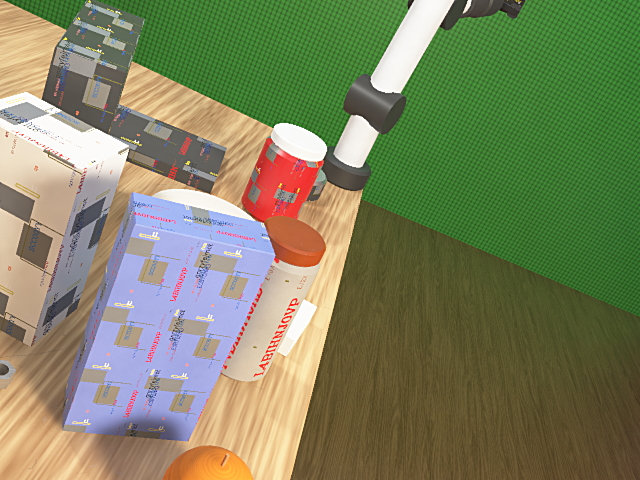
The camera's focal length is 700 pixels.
Question: The jar at column 276, row 297 is further than the point at column 136, row 385 by how much?
Answer: 7.9 centimetres

Question: Let me know the depth of the point at column 132, row 206.
Answer: 43.5 centimetres

Question: Is the gap between the camera and the point at column 312, row 5 smaller than 460 centimetres? Return a boolean.
Answer: true

Question: Measure the jar at column 276, row 297 to the box at column 164, row 319, straight line.
Answer: 12.5 centimetres

Question: How far is the box at column 164, row 319 from where the picture was taken?
Answer: 46.2 centimetres

Question: Estimate, in the real 3D scene, the distance from the book at column 168, row 149 to the point at column 328, row 167.
Answer: 27.4 centimetres

Question: From this vantage point, how far off is the book at column 168, row 149?
Answer: 90.9 centimetres

Question: How much distance separates the camera from the point at column 328, row 167?
Answer: 108.5 centimetres

